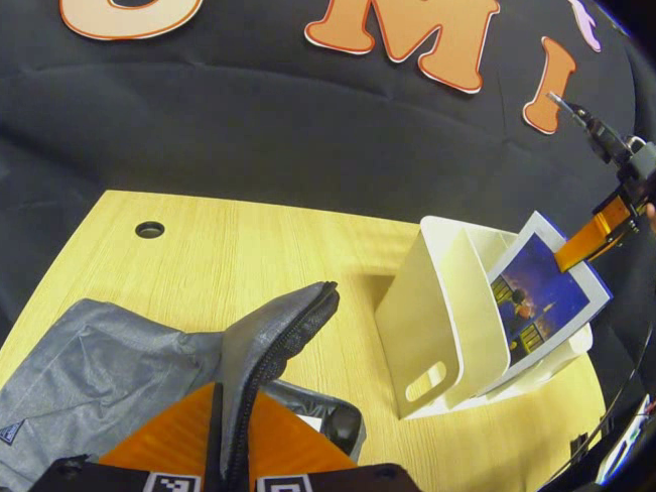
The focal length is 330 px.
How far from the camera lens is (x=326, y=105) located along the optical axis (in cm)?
54.1

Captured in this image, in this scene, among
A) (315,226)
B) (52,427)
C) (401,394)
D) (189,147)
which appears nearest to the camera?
(52,427)

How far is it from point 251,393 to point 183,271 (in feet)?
1.369

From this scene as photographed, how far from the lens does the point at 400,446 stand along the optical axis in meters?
0.340

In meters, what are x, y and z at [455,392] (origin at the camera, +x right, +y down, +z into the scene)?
(0.195, 0.219, 0.384)

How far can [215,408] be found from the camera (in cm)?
10.5

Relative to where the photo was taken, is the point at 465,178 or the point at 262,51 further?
the point at 465,178

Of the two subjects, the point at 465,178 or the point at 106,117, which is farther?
the point at 465,178

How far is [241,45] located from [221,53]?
37mm

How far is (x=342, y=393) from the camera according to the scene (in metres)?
0.385

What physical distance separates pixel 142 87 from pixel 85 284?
0.395 m

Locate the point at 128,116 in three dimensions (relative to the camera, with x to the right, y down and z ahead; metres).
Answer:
(-0.336, -0.275, 0.454)

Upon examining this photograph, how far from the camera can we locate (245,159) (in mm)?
595

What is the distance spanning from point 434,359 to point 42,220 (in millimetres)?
813

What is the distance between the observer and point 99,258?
1.424ft

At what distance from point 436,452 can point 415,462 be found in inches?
1.55

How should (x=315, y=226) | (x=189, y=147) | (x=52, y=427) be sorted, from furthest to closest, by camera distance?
(x=315, y=226) > (x=189, y=147) > (x=52, y=427)

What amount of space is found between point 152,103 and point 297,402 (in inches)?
22.34

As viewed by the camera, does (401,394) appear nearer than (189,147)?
Yes

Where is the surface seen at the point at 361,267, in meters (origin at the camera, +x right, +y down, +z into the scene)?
(0.065, 0.046, 0.618)

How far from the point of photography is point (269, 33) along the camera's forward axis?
16.22 inches

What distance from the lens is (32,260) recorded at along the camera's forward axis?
21.08 inches

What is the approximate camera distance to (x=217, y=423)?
0.307 ft
